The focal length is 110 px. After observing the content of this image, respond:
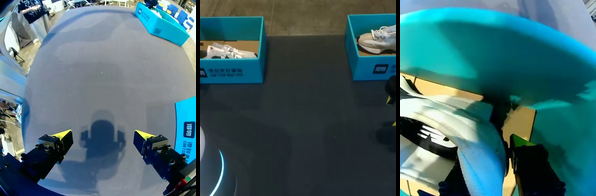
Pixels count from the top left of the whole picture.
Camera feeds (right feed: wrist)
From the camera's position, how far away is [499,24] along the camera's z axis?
0.03m

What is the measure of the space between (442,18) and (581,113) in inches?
4.02

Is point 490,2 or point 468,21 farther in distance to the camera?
point 490,2

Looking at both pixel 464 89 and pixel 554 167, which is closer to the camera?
pixel 554 167

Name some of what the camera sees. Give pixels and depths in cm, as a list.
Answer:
- box wall [546, 63]: 4.5 cm

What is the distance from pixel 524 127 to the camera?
0.16 metres

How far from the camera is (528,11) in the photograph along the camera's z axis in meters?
0.20

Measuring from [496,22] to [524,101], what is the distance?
107 millimetres

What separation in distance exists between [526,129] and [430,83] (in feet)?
0.55

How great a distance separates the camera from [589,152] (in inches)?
1.89

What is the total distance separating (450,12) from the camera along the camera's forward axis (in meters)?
0.03

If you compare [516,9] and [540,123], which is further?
[516,9]

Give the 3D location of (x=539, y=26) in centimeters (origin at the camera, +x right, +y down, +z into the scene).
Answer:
(1.4, -2.5, 3.1)

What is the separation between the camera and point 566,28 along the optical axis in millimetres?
206

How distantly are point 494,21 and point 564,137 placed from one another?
10.0 cm

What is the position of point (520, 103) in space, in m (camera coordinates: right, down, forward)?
(0.031, 0.008, 0.147)

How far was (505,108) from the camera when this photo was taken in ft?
0.53

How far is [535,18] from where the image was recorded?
7.91 inches
